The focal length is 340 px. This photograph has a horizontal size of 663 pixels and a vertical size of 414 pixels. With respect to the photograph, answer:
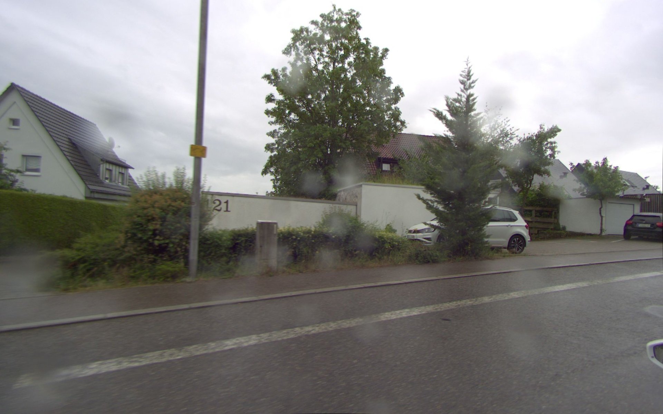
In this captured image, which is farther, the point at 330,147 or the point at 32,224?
the point at 330,147

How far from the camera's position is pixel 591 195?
2001 cm

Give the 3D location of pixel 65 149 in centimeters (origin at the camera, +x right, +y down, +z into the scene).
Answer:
(-1695, -365, 2149)

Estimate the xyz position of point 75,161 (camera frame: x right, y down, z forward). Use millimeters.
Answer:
(-16365, -2932, 21530)

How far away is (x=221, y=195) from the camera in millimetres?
12230

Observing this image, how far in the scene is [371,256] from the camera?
8.77 metres

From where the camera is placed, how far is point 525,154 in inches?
792

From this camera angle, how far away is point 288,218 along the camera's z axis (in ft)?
42.0

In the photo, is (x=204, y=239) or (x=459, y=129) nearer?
(x=204, y=239)

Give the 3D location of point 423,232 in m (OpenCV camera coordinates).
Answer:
(2.93, 0.72, 11.16)

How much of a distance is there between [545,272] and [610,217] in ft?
58.1

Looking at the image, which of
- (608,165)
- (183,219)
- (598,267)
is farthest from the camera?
(608,165)

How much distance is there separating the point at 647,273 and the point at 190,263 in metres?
10.4

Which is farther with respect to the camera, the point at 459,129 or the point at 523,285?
the point at 459,129

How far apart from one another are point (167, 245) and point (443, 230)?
6.81 m

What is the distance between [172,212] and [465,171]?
7.34 metres

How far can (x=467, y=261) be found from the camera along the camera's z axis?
30.1 feet

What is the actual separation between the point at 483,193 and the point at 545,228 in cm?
1635

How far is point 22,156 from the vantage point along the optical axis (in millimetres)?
20807

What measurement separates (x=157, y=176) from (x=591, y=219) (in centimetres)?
2404

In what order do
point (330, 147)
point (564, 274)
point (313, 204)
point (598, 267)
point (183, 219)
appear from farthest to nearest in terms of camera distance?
point (330, 147) > point (313, 204) > point (598, 267) > point (564, 274) > point (183, 219)

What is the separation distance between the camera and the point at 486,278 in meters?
7.10

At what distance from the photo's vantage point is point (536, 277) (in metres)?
7.46
